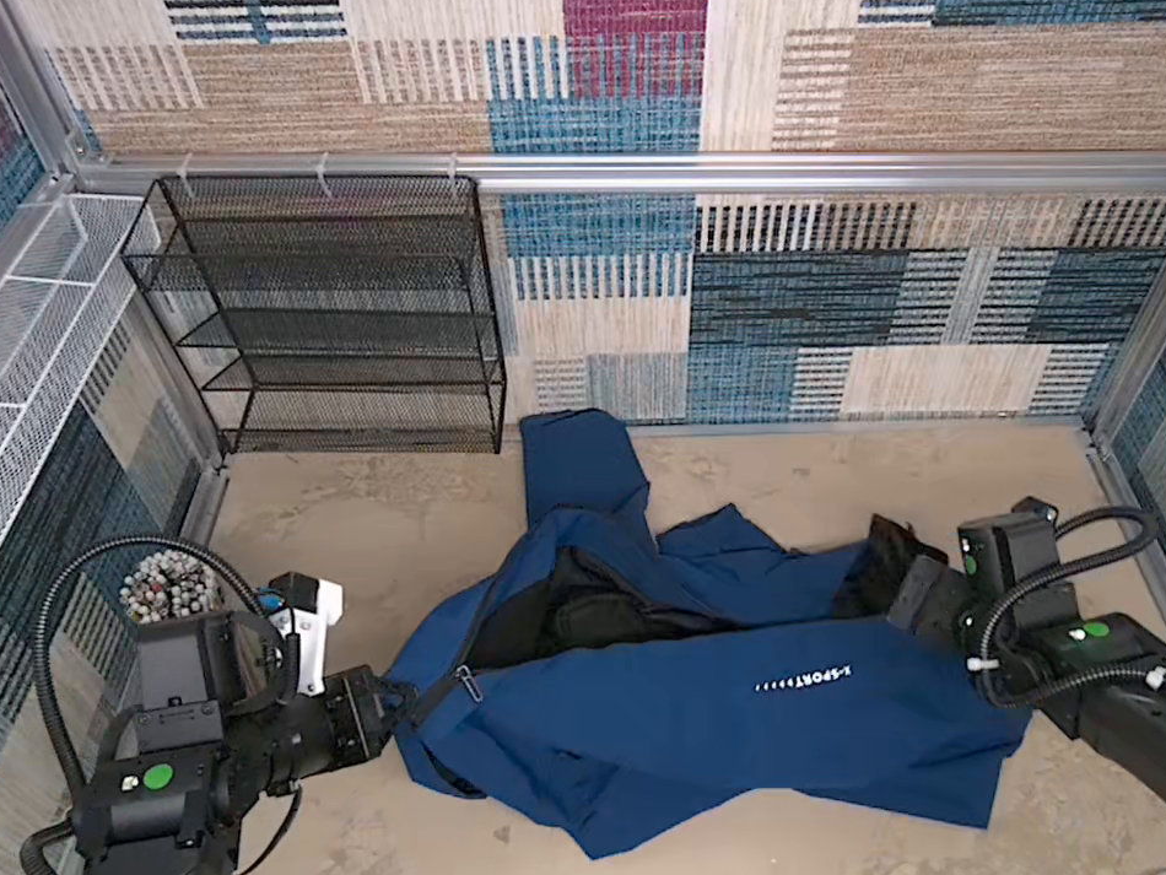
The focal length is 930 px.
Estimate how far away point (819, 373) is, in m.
1.210
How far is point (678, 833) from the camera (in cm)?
89.3
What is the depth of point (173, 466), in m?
1.179
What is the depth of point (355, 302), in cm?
110.7
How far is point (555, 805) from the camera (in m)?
0.870
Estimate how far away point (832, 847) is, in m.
0.879
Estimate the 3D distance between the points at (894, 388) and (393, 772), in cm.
79.9
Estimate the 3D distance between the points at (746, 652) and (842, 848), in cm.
20.4
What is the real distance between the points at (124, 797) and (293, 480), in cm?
72.6
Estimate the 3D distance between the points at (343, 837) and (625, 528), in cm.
44.3
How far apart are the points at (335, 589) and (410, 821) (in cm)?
31.4
